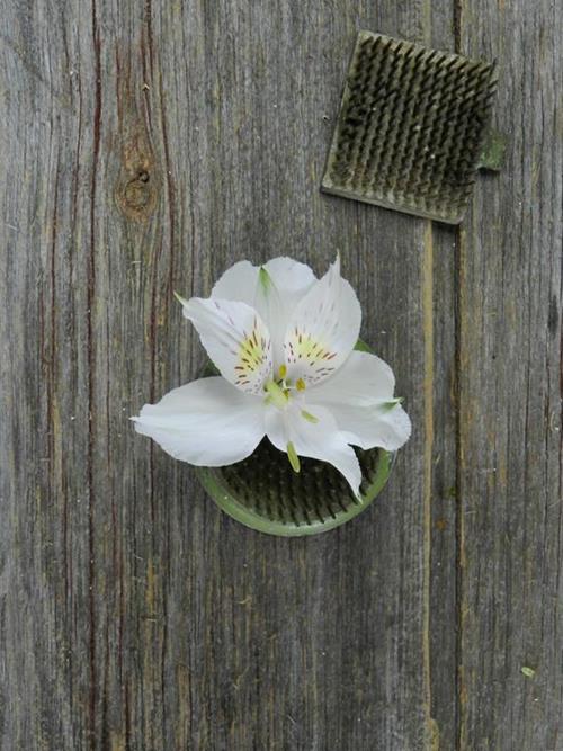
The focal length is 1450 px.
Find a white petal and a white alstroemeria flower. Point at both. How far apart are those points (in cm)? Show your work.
White petal: pixel (205, 422), depth ≈ 39.9 cm
White alstroemeria flower: pixel (280, 375), depth ≈ 40.3 cm
Offset across the image ≈ 2.4 cm
Depth offset = 40.3 − 39.9 = 0.4 cm
Total distance = √(offset across the image² + depth offset²) = √(2.4² + 0.4²) = 2.4 cm
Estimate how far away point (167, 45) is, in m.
0.42
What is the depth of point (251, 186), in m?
0.43
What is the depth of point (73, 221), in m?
0.42
